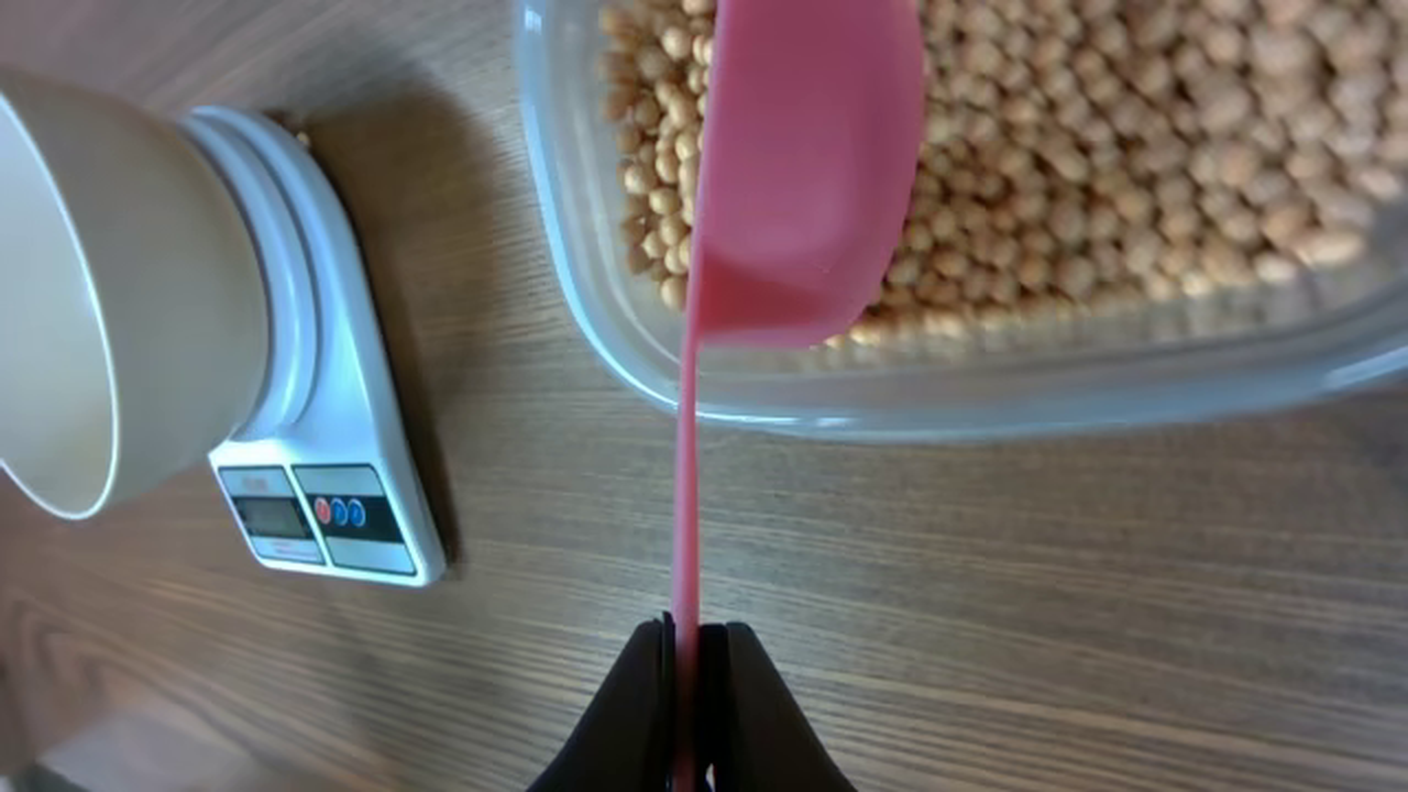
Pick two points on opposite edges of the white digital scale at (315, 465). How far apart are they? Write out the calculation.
Physical size ≈ 21.4 cm
Edges: (215, 108), (346, 576)
Size in pixels = √((346 - 215)² + (576 - 108)²) = 486 px
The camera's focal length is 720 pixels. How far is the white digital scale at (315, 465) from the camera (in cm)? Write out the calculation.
Depth = focal length × physical size / size in pixels = 720 × 21.4 / 486 = 31.7 cm
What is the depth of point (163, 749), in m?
0.60
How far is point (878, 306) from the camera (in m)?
0.15
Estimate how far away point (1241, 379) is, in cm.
10.1
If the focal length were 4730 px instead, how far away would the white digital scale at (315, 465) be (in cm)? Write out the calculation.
Depth = focal length × physical size / size in pixels = 4730 × 21.4 / 486 = 208.3 cm
